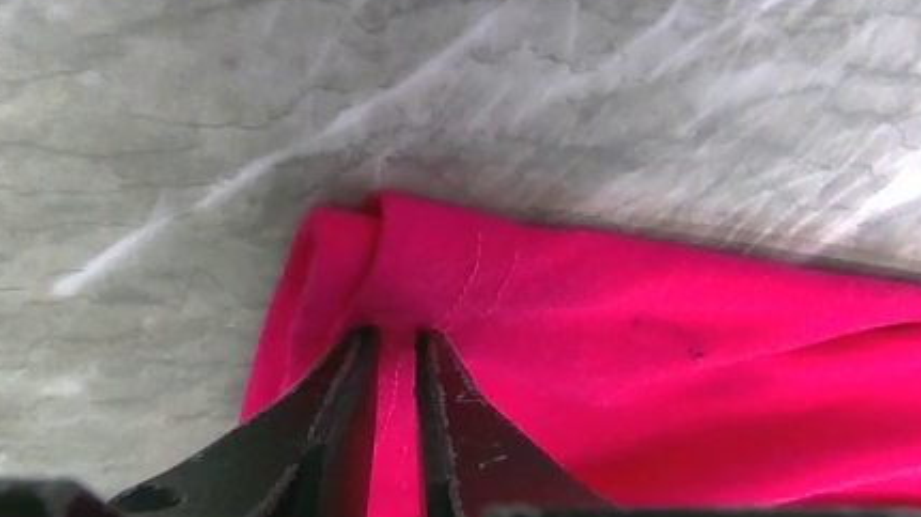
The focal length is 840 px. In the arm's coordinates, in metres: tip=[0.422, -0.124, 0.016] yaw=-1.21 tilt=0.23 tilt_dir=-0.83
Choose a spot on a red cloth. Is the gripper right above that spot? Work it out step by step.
Red cloth: at (682, 374)
Going straight down, the gripper lands at: (393, 346)
Offset right in the picture ≈ 0.058 m
Offset up in the picture ≈ -0.021 m
Picture right, in the arm's axes = (cos(yaw), sin(yaw)) = (cos(-1.21), sin(-1.21)) = (0.353, -0.936)
Picture up, in the arm's axes = (-sin(yaw), cos(yaw)) = (0.936, 0.353)
Move = offset right × picture right + offset up × picture up = 0.058 × (0.353, -0.936) + (-0.021) × (0.936, 0.353) = (0.001, -0.062) m
New position = tip + move = (0.422, -0.124) + (0.001, -0.062) = (0.423, -0.186) m
Length of the move = √(0.001² + (-0.062)²) = 0.062 m
Lined up (within 0.02 m)? 0.062 ≥ 0.02, so no
